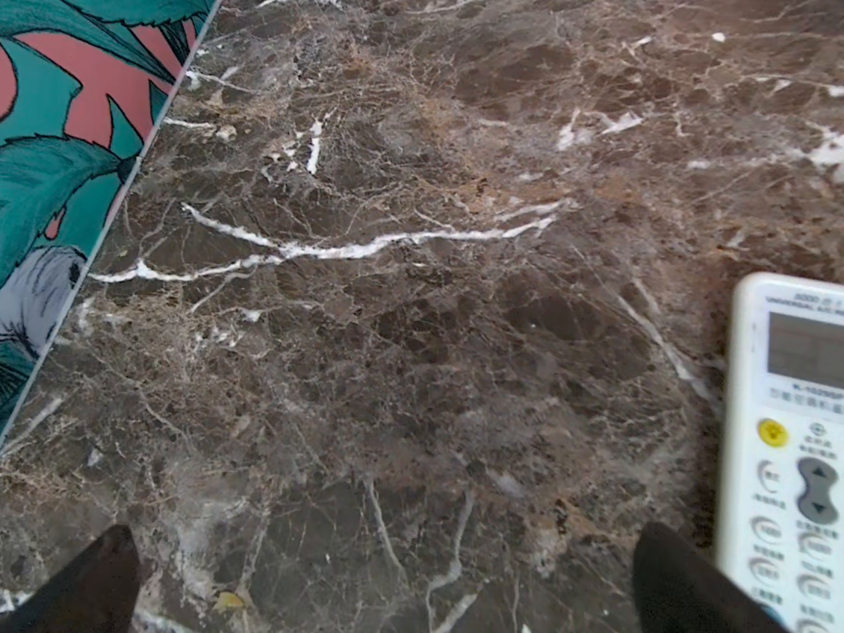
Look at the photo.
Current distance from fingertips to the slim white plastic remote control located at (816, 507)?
Looks like 15.9 centimeters.
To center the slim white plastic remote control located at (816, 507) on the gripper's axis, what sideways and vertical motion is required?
It's 14.2 centimeters right and 5.1 centimeters down.
